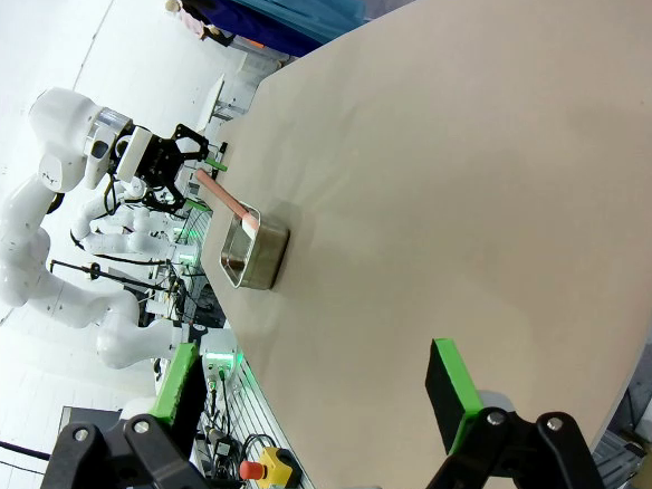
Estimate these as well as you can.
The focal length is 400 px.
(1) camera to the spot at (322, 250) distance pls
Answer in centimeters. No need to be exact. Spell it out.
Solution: fifty-three centimetres
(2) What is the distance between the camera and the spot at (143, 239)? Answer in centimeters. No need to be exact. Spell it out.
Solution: two hundred three centimetres
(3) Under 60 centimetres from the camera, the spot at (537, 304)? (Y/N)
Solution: Y
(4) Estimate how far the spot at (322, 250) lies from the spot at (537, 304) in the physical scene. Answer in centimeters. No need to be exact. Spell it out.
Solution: thirty-two centimetres
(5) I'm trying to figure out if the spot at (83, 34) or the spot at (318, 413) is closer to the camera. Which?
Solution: the spot at (318, 413)
